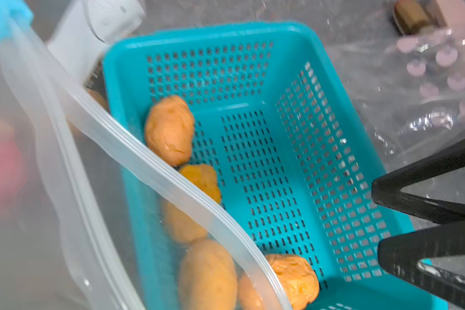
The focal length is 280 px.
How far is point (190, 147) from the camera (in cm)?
35.2
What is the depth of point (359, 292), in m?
0.321
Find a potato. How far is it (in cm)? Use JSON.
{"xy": [171, 120], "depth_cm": 34.0}
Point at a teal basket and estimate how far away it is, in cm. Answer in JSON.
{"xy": [281, 139], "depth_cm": 40.8}
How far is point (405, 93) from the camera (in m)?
0.428
